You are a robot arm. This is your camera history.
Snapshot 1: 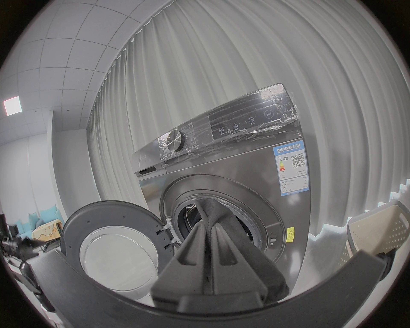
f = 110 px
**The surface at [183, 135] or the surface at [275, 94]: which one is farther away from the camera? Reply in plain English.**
The surface at [183, 135] is further away.

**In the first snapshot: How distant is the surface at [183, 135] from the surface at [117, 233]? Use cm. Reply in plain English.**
It comes to 39.1 centimeters.

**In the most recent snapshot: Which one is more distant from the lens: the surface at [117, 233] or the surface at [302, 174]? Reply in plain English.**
The surface at [117, 233] is farther.

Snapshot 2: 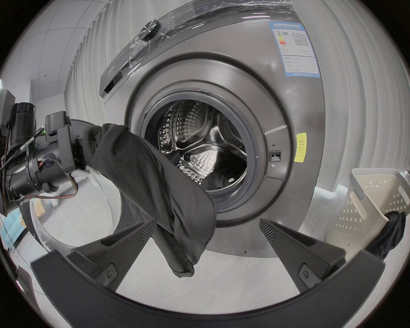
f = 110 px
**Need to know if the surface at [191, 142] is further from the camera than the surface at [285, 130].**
Yep

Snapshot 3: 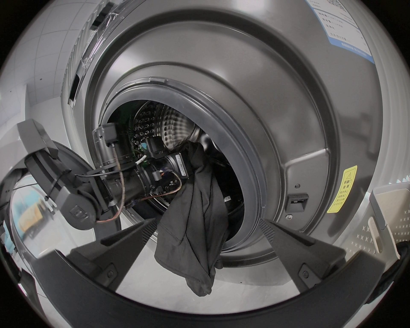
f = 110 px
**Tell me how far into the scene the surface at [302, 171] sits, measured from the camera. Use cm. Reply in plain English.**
It's roughly 7.7 centimeters from the lens.

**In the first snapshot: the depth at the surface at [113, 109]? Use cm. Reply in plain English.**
125.5 centimeters, roughly.

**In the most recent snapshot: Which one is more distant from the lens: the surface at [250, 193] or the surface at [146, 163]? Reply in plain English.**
The surface at [146, 163] is the more distant one.

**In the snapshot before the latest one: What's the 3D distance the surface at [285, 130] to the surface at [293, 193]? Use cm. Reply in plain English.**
Straight line: 13.6 centimeters.

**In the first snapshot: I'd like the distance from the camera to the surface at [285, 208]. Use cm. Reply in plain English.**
Close to 21.2 centimeters.

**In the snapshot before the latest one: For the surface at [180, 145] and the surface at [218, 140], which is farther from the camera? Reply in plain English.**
The surface at [180, 145] is further.

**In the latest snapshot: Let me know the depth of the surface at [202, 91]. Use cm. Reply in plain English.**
8.1 centimeters, roughly.

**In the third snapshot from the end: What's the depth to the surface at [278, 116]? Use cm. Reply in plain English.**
Estimated at 18.2 centimeters.

